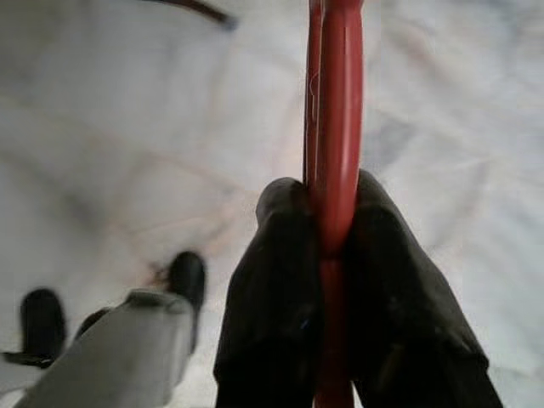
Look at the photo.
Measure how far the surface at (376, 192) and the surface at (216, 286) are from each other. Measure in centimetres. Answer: approx 58.9 centimeters
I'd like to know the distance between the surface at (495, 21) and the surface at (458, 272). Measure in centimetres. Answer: That's roughly 56.0 centimeters.
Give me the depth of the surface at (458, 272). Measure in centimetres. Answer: Around 71.9 centimeters.
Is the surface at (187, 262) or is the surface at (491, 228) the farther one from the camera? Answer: That's the surface at (491, 228).
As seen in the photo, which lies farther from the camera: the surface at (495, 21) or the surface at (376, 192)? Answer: The surface at (495, 21) lies farther out.
